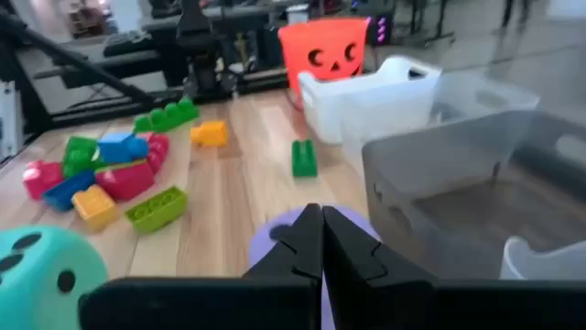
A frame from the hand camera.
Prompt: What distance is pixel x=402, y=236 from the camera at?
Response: 23.3 centimeters

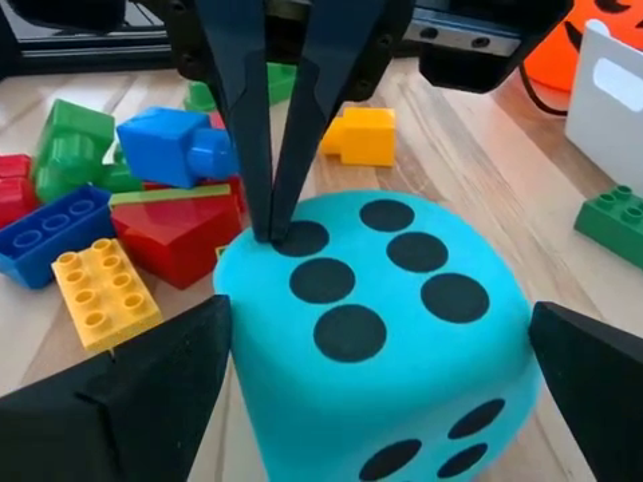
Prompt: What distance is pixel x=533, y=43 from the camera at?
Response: 15.1 centimeters

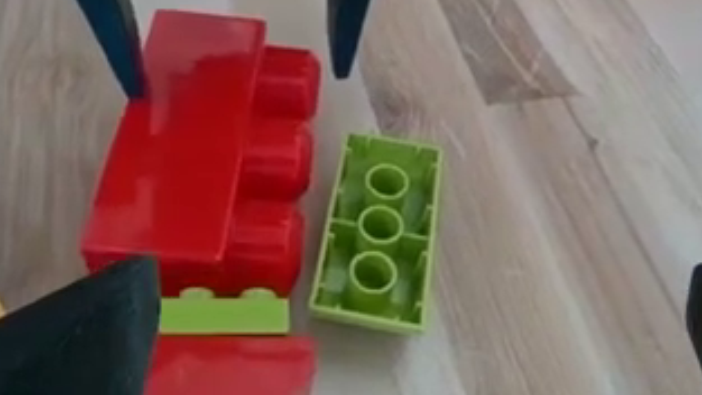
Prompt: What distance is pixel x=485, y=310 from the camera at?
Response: 22.7 centimeters

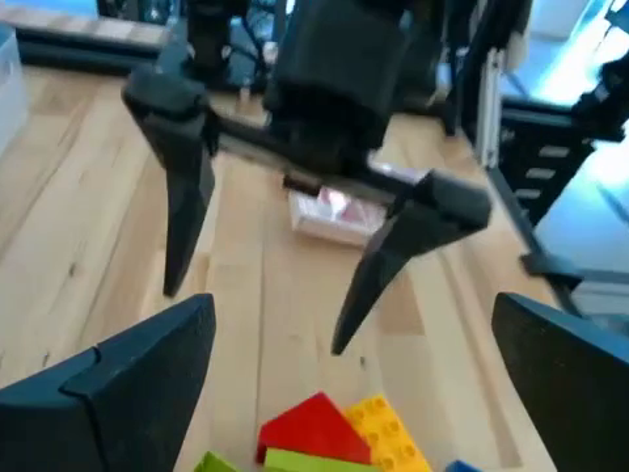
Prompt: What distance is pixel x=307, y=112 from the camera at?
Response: 19.7 centimeters

